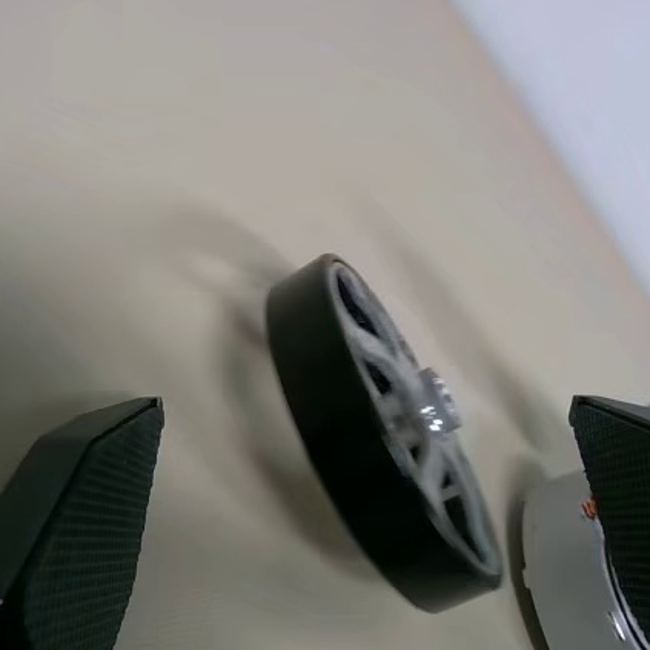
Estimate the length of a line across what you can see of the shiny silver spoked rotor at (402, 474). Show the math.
Physical size ~ 7.4 cm
Endpoints: (300, 269), (465, 599)
Apparent size = sqrt((465 - 300)**2 + (599 - 269)**2) = 369 px
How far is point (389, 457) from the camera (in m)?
0.10
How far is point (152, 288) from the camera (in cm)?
13.5
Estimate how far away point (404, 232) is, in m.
0.25
